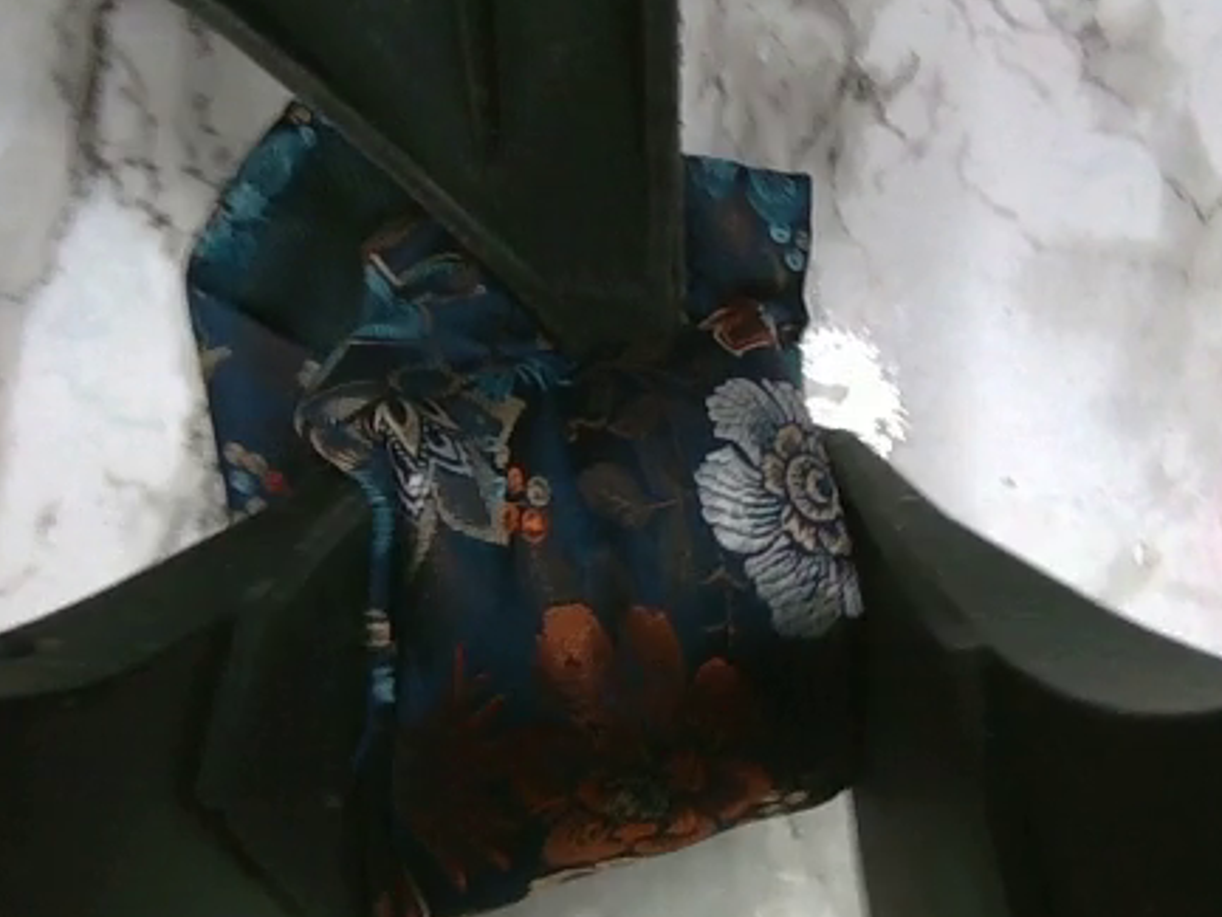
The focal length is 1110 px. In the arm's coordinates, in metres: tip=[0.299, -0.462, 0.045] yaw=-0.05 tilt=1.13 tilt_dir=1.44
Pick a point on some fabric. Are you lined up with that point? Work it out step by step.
Fabric: at (619, 593)
Going straight down, the gripper lands at: (626, 457)
Error right in the picture ≈ -0.005 m
Error up in the picture ≈ -0.017 m
Picture right, in the arm's axes = (cos(yaw), sin(yaw)) = (cos(-0.05), sin(-0.05)) = (0.999, -0.050)
Picture up, in the arm's axes = (-sin(yaw), cos(yaw)) = (0.050, 0.999)
Move = error right · picture right + error up · picture up = -0.005 · (0.999, -0.050) + (-0.017) · (0.050, 0.999) = (-0.006, -0.017) m
New position = tip + move = (0.299, -0.462) + (-0.006, -0.017) = (0.293, -0.479) m
Distance to move = √((-0.006)² + (-0.017)²) = 0.018 m
Lined up (within 0.02 m)? 0.018 < 0.02, so yes
